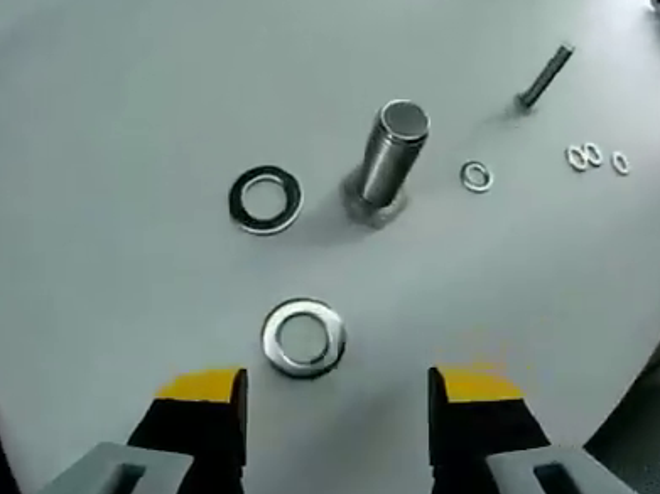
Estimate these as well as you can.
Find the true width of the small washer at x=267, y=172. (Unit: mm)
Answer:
36
